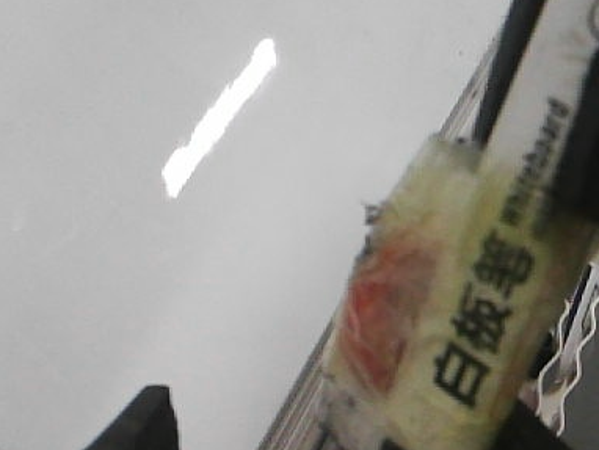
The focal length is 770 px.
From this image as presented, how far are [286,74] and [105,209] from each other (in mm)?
96

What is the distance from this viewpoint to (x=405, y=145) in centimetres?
33.3

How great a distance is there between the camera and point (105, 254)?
255mm

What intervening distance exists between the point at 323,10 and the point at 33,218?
155 millimetres

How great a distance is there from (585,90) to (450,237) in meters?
0.022

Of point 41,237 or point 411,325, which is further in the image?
point 41,237

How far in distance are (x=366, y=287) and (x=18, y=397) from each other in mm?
166

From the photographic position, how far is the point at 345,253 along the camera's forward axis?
30.4 centimetres

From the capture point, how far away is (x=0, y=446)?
225mm

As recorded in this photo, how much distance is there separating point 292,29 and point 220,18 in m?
0.033

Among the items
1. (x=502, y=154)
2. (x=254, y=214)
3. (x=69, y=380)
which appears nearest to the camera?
(x=502, y=154)

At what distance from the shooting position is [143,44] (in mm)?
283

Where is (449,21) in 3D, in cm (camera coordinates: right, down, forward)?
(7.2, -9.8, 36.9)

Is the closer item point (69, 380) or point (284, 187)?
point (69, 380)

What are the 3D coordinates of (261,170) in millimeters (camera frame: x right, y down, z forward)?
(-15, -21, 294)

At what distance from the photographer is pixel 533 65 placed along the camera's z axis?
8.4cm

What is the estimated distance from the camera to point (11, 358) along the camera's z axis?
23.3cm

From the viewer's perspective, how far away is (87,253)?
0.827 ft

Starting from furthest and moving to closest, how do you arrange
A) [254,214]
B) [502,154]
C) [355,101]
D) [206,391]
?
[355,101] → [254,214] → [206,391] → [502,154]

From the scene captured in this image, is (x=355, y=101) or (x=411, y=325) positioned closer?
(x=411, y=325)

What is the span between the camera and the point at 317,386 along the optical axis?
279 mm

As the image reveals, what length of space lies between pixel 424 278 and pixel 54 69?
20.6cm

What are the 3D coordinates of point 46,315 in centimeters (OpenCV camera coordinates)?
(-7.8, 2.8, 24.1)
